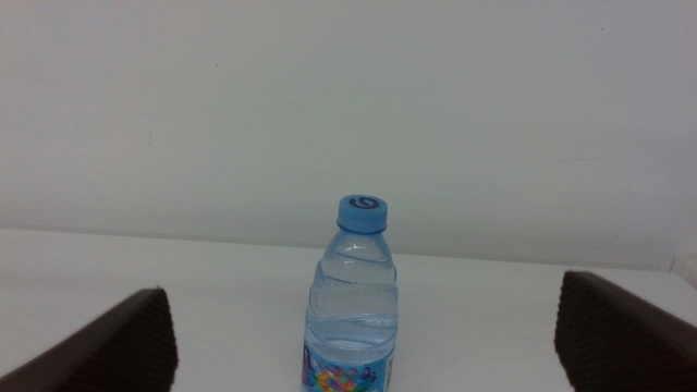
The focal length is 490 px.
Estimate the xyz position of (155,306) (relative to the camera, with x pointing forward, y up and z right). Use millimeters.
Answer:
(112, -25, -42)

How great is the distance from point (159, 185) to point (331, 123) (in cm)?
23.8

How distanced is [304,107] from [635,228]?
0.474 meters

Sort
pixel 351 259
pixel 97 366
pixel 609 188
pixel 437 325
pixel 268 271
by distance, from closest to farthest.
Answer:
pixel 97 366 → pixel 351 259 → pixel 437 325 → pixel 268 271 → pixel 609 188

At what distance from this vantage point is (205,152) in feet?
2.055

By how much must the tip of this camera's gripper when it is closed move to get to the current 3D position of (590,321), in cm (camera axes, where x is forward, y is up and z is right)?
(-1.9, 0.7, 4.3)

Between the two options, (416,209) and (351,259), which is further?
(416,209)

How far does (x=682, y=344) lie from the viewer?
0.087 meters

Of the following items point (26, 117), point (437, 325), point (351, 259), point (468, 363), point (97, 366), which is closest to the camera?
point (97, 366)

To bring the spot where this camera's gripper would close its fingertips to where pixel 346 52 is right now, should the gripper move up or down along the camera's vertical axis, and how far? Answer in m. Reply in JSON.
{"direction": "up", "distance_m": 0.204}

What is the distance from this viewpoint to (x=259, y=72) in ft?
1.937

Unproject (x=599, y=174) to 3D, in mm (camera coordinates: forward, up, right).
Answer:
(641, 30, 335)

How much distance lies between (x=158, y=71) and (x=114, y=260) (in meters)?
0.227

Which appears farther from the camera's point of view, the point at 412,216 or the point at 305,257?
the point at 412,216

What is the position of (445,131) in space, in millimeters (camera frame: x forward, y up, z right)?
(619, 84, 132)

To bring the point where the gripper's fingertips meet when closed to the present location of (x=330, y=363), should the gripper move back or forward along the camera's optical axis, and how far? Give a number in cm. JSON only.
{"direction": "forward", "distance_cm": 24.0}

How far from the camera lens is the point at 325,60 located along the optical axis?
1.923 feet

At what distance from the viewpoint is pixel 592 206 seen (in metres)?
0.658

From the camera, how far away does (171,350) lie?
0.121m

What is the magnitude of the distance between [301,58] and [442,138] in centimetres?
20.2

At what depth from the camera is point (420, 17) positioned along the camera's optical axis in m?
0.568

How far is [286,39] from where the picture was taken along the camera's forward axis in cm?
57.7

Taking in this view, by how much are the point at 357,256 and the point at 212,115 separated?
13.64 inches

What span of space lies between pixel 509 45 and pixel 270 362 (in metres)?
0.440

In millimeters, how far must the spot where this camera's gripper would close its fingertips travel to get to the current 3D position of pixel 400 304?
416

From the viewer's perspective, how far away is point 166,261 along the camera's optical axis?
1.836 ft

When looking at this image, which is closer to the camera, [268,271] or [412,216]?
[268,271]
